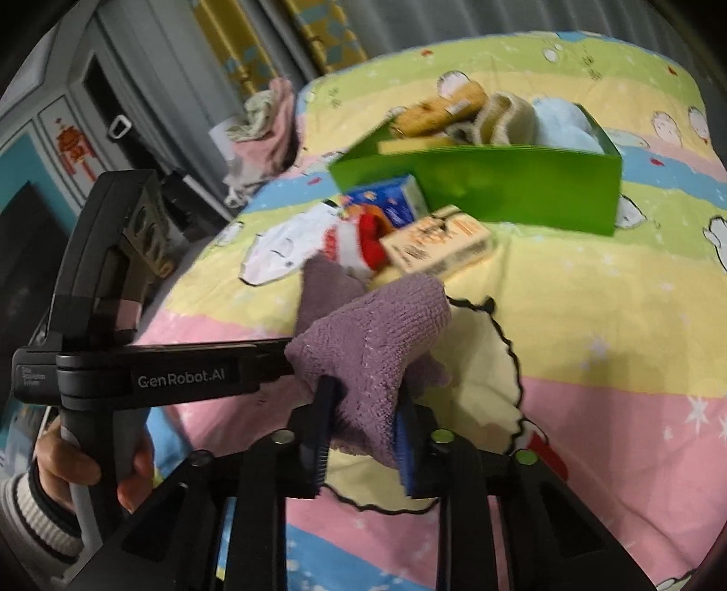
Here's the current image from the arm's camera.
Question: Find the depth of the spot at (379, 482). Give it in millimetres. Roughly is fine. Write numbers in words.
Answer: one hundred eighteen millimetres

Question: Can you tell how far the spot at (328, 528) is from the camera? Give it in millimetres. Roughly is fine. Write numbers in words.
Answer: one hundred seven millimetres

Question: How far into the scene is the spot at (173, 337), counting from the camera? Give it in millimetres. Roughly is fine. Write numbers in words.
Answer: three hundred nine millimetres

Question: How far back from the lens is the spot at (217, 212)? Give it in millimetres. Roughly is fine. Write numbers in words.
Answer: one thousand two hundred forty-five millimetres

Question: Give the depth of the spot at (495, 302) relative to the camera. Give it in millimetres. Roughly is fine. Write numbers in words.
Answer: one hundred sixty-eight millimetres

